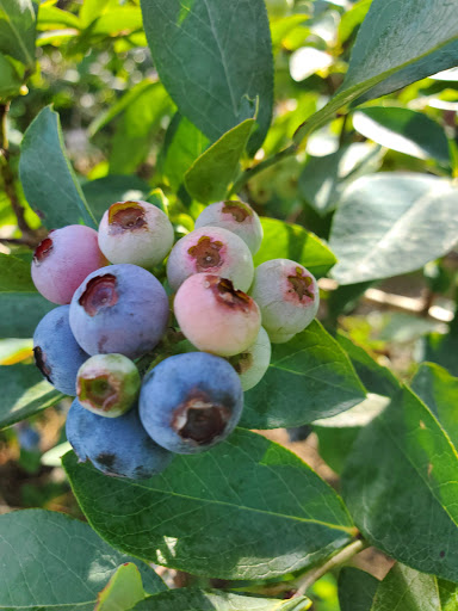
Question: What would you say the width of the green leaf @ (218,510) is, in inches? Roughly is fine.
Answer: 1 inch

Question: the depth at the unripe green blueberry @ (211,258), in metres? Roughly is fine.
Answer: 0.12 metres

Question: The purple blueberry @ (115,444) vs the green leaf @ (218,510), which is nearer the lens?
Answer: The purple blueberry

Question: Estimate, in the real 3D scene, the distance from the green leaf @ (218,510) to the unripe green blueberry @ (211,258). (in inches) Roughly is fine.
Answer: 2 inches

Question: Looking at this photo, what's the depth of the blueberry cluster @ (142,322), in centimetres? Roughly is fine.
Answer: 12 centimetres

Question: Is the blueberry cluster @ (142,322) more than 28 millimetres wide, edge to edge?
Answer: Yep

